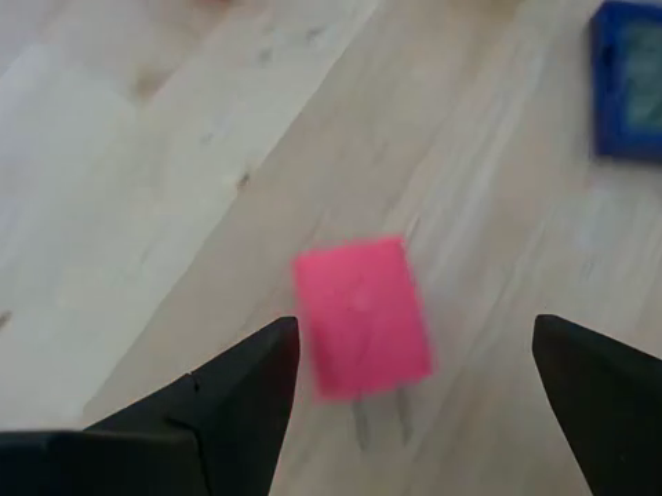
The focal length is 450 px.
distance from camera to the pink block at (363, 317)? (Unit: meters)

Somewhere near 0.114 meters.

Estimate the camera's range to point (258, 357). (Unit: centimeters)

Point (258, 357) sits about 8.3 centimeters away.

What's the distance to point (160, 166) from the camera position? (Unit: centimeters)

I'd estimate 15.6 centimeters.

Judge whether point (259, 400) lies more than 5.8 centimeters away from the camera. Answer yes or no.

yes

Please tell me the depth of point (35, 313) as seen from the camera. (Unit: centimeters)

It's 14.5 centimeters away.

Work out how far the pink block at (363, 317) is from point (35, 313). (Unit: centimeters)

Estimated: 10.3 centimeters.

